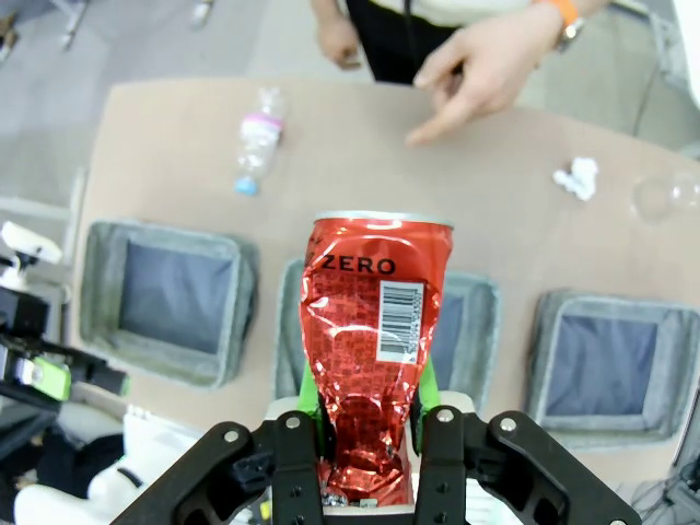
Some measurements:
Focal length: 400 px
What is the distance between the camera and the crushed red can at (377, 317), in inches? Approximately 4.5 in.
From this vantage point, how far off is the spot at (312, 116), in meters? 0.597 m, roughly.
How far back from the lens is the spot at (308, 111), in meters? Estimated at 0.598 m.
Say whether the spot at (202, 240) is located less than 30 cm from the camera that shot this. nope
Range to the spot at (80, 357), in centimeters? 32.4 cm.
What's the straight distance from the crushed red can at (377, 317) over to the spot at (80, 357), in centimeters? About 34.8 cm apart.
